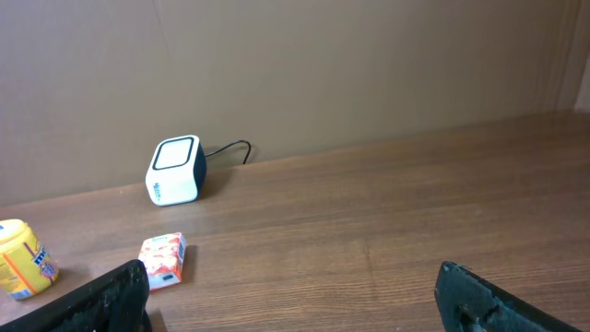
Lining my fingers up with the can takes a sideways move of 0.335 m to the left.
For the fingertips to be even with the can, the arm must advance 0.212 m.
